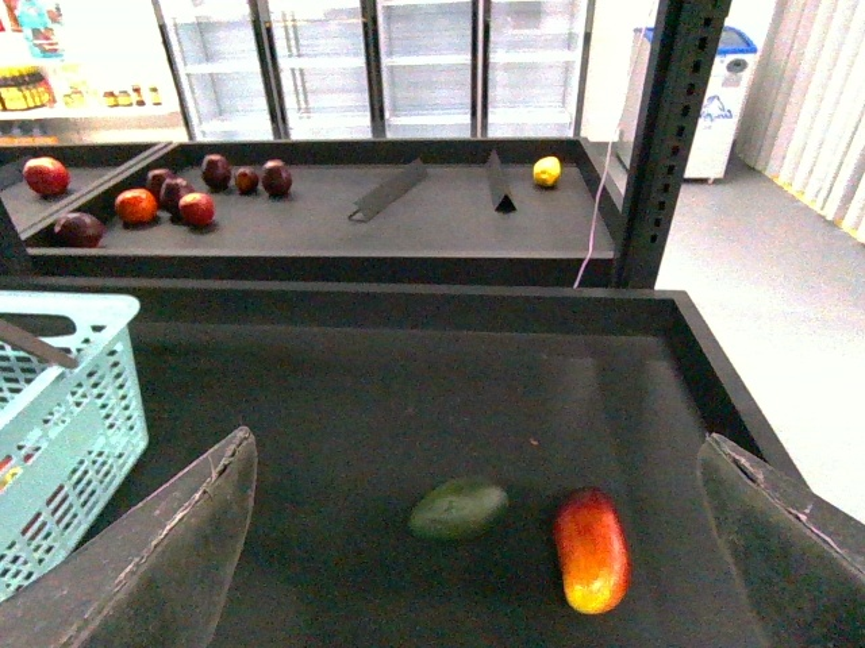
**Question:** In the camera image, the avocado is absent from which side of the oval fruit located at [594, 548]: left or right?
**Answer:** Right.

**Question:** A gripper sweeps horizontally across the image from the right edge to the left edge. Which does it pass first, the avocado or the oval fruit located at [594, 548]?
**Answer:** The oval fruit.

